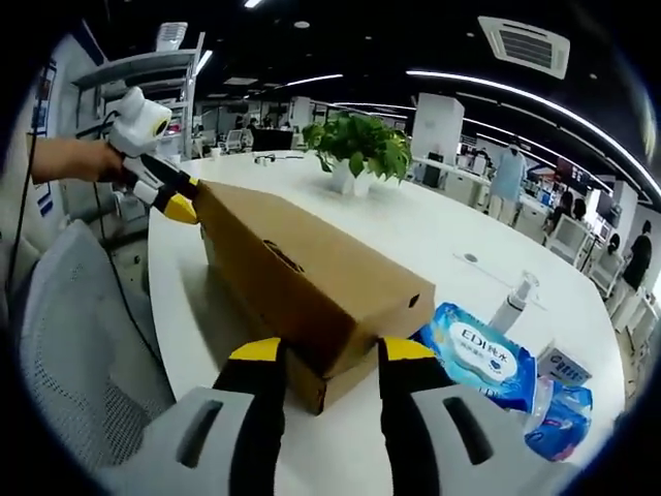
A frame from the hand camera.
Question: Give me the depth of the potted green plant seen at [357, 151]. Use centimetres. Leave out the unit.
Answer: 61.8

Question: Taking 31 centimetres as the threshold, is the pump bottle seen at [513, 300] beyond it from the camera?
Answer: No.

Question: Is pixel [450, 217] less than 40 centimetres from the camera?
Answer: No.

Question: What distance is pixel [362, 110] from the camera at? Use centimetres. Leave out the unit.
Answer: 548.9

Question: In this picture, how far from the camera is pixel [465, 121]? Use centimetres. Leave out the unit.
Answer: 485.7

